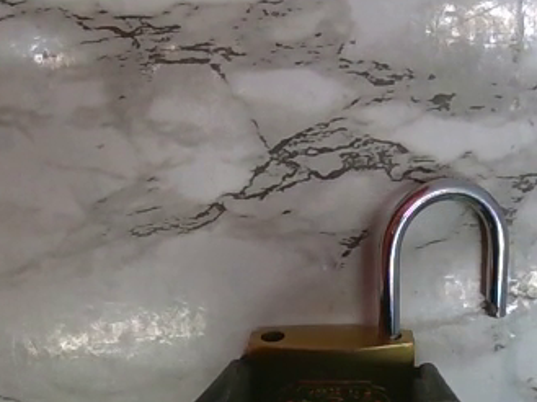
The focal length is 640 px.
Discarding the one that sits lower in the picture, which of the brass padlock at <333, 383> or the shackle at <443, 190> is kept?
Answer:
the shackle
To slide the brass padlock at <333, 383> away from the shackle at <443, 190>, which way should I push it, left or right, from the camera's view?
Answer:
left
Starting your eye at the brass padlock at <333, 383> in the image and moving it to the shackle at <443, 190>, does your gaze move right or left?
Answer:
right
